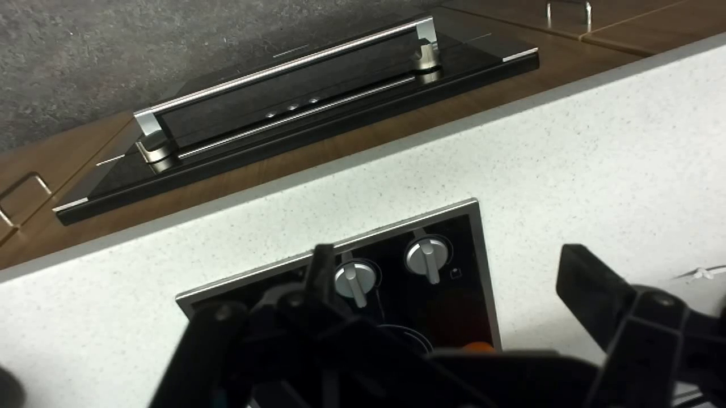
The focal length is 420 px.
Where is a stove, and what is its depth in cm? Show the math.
Location: (240, 115)
Edges: (96, 163), (489, 32)
Span in pixels = √((489 − 96)² + (163 − 32)²) = 414 px
Real span ≈ 58.8 cm
Distance = focal length × real span ÷ span in pixels = 420 × 58.8 ÷ 414 = 59.7 cm
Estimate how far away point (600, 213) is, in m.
0.425
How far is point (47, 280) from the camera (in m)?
0.366
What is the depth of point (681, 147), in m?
0.400
